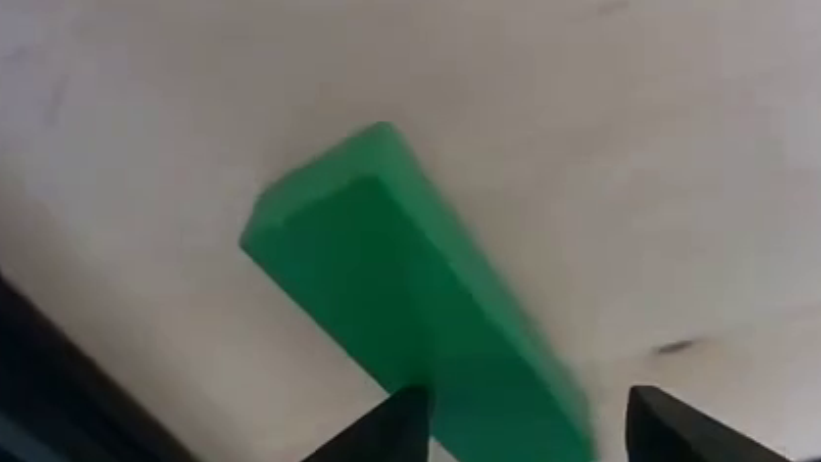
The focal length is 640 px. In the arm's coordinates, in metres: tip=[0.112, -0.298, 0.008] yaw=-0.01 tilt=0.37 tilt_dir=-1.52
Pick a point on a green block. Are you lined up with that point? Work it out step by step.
Green block: at (416, 310)
Going straight down, the gripper lands at: (530, 377)
Error right in the picture ≈ -0.019 m
Error up in the picture ≈ 0.017 m
Picture right, in the arm's axes = (cos(yaw), sin(yaw)) = (cos(-0.01), sin(-0.01)) = (1.000, -0.010)
Picture up, in the arm's axes = (-sin(yaw), cos(yaw)) = (0.010, 1.000)
Move = error right × picture right + error up × picture up = -0.019 × (1.000, -0.010) + 0.017 × (0.010, 1.000) = (-0.019, 0.017) m
Target = tip + move = (0.112, -0.298) + (-0.019, 0.017) = (0.093, -0.281) m
Length of the move = √((-0.019)² + 0.017²) = 0.025 m
Lined up (within 0.02 m)? 0.025 ≥ 0.02, so no
